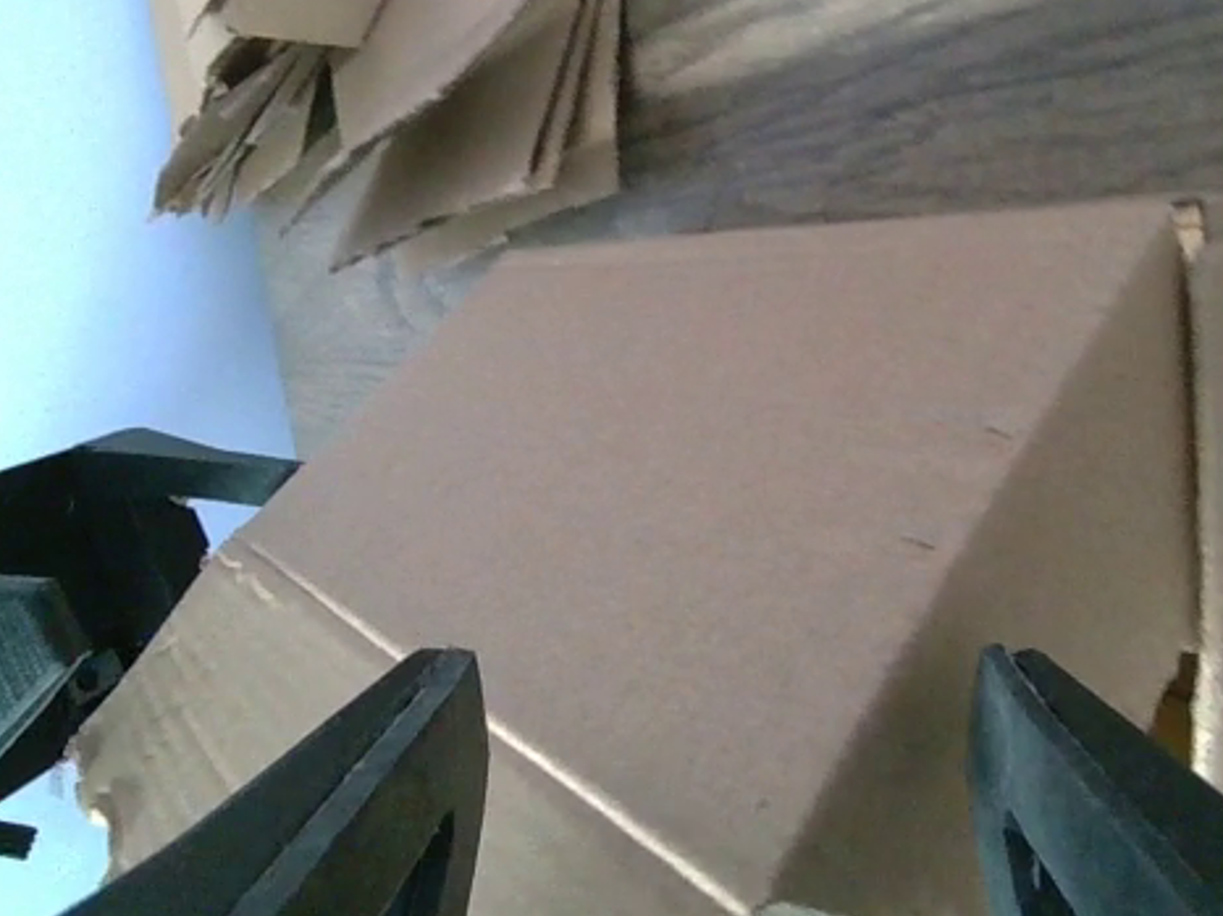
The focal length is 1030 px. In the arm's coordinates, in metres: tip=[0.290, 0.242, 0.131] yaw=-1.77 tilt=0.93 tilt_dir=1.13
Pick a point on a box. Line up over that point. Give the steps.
Box: at (725, 489)
Spot straight below the gripper: (765, 691)
Gap right in the picture ≈ -0.030 m
Gap up in the picture ≈ 0.006 m
Picture right, in the arm's axes = (cos(yaw), sin(yaw)) = (cos(-1.77), sin(-1.77)) = (-0.198, -0.980)
Picture up, in the arm's axes = (-sin(yaw), cos(yaw)) = (0.980, -0.198)
Move = gap right × picture right + gap up × picture up = -0.030 × (-0.198, -0.980) + 0.006 × (0.980, -0.198) = (0.012, 0.028) m
New position = tip + move = (0.290, 0.242) + (0.012, 0.028) = (0.302, 0.270) m
Distance to move = √(0.012² + 0.028²) = 0.030 m
Already lined up (within 0.02 m)? 0.030 ≥ 0.02, so no
